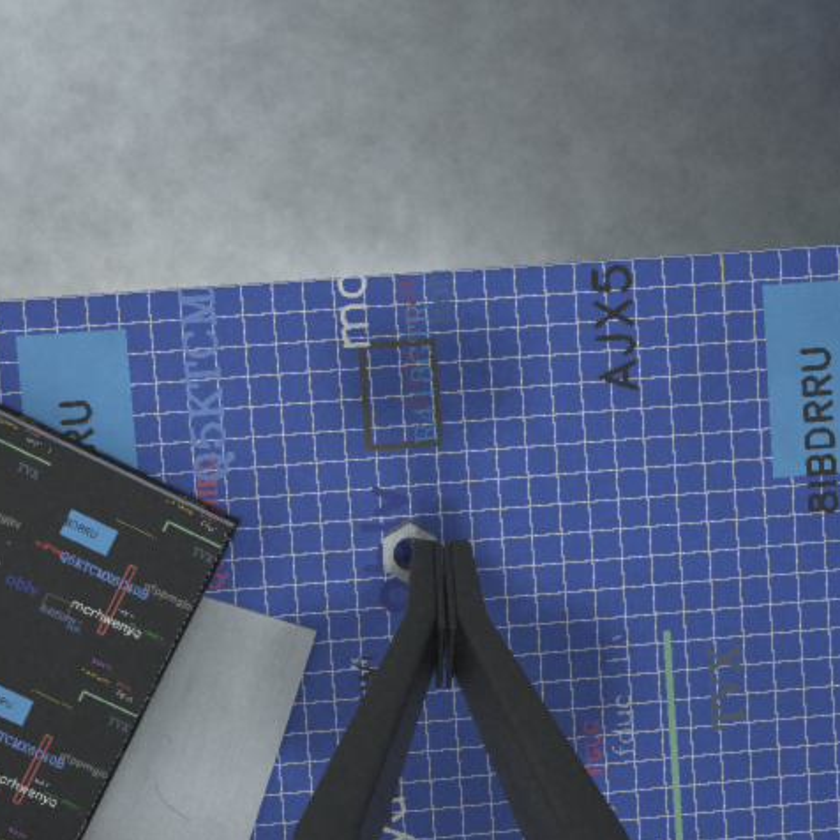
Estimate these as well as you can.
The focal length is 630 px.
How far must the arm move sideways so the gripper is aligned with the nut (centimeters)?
1.5 cm left or so.
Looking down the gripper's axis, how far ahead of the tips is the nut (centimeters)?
About 4.4 cm, forward only.
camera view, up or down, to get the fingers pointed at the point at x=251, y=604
The answer is down.
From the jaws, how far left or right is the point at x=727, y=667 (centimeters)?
Close to 11.2 cm right.
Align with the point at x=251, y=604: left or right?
Left, I think.
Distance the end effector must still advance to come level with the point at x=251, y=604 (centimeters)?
Roughly 4.1 cm ahead of the tips.
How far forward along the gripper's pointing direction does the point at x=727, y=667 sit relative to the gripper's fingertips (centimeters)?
3.4 cm in the pointing direction.
